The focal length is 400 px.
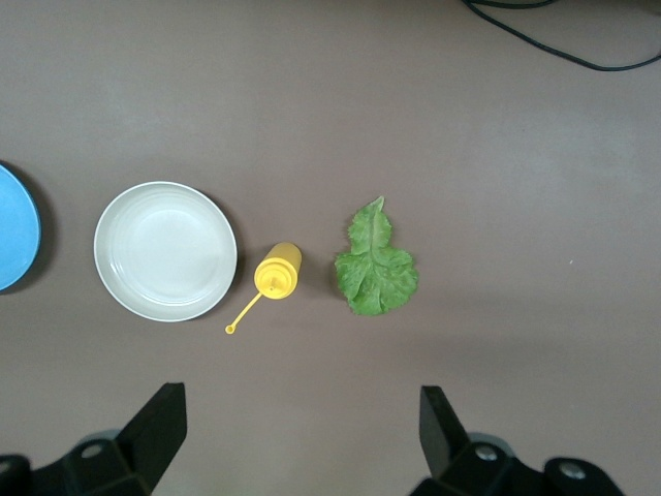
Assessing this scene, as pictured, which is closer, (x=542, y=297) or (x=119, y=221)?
(x=119, y=221)

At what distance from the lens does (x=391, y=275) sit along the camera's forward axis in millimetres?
577

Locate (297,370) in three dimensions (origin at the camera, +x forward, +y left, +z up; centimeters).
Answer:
(61.2, 5.4, -18.5)

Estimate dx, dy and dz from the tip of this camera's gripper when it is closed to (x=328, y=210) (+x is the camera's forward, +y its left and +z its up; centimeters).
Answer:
(41.1, -0.5, 11.6)

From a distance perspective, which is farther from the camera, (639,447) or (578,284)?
(639,447)

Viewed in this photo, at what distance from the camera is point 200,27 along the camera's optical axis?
533mm

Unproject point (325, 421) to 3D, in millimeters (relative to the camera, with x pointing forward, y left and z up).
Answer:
(625, 12, -269)

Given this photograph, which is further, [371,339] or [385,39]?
[371,339]

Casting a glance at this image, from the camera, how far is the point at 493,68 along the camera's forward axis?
1.802ft

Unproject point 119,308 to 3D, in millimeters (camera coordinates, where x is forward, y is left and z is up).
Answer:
(592, 319, -88)

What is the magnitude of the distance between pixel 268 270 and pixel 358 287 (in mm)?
177

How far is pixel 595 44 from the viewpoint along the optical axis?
1.791ft

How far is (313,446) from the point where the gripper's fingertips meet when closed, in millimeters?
533

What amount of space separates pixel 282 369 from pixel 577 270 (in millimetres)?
470

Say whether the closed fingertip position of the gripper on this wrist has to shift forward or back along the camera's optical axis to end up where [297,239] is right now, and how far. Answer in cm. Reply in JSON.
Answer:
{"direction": "forward", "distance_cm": 41.7}

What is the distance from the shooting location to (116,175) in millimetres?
562

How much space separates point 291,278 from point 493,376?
0.379 meters

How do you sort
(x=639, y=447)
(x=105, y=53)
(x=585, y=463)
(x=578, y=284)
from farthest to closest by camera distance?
(x=639, y=447), (x=578, y=284), (x=105, y=53), (x=585, y=463)

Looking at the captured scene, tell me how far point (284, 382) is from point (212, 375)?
0.111 metres

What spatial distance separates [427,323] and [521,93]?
0.355 m

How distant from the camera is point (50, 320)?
0.593 m

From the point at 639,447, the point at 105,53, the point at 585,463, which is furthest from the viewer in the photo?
the point at 639,447

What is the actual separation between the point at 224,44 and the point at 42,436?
25.72 inches

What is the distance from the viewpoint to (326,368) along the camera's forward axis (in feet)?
2.008

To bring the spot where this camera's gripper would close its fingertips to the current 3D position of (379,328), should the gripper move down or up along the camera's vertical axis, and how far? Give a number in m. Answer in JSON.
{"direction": "down", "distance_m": 0.059}

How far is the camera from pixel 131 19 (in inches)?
20.85

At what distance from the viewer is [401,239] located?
584 mm
